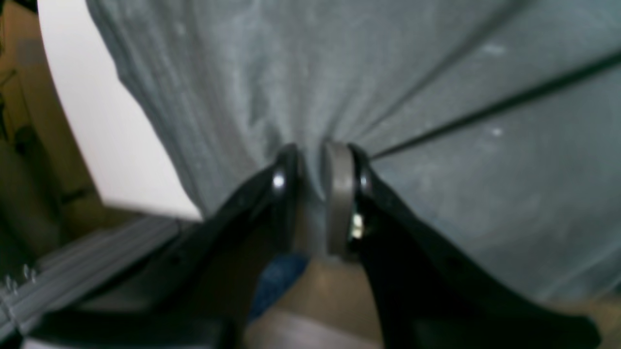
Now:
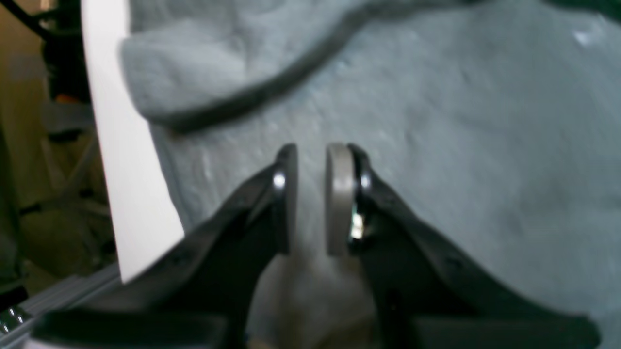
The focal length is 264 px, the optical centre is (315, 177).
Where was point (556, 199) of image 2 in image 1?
out of view
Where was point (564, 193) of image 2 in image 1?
out of view
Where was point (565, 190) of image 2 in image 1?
out of view
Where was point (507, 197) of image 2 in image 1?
out of view
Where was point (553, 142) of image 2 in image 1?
out of view
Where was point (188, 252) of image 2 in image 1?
on the gripper
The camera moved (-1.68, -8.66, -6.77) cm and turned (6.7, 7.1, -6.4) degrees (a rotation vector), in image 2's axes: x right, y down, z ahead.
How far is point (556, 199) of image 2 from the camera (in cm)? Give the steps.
Match in image 1: out of view, so can't triangulate
Depth by eye ≈ 13.9 cm
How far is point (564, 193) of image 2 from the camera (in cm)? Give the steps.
Match in image 1: out of view, so can't triangulate
Depth by eye ≈ 13.7 cm
